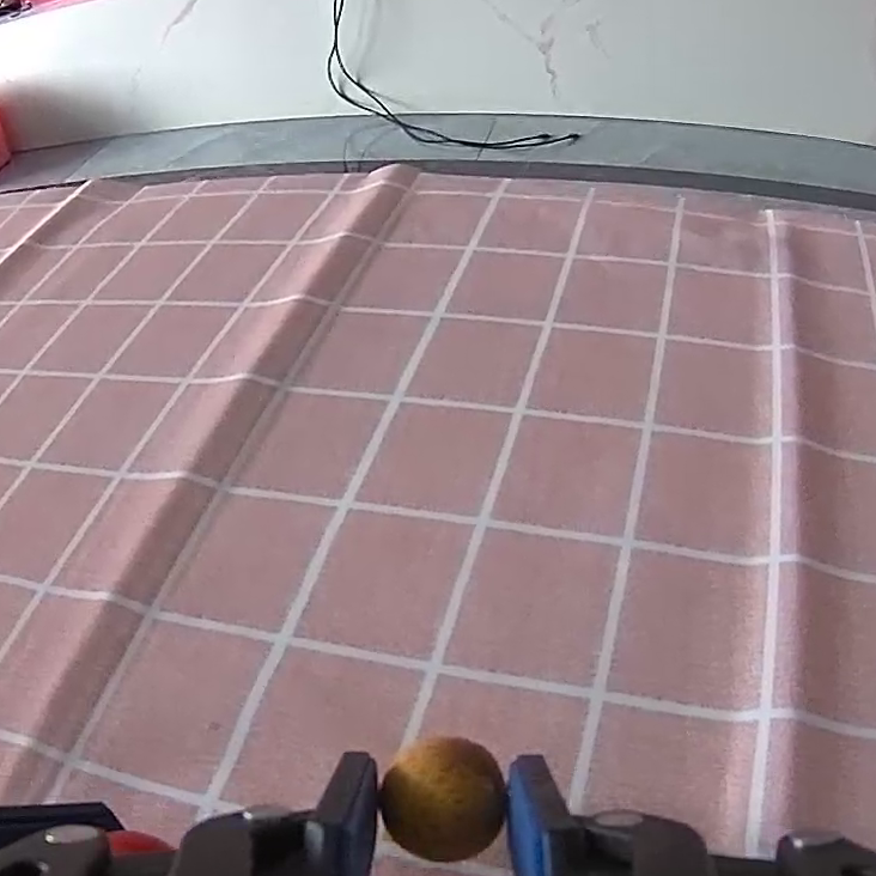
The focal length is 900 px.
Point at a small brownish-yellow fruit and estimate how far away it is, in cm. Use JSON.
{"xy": [442, 796], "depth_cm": 12.9}
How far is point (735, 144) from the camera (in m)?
1.31
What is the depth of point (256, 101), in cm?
149.2
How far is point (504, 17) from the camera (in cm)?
129.3
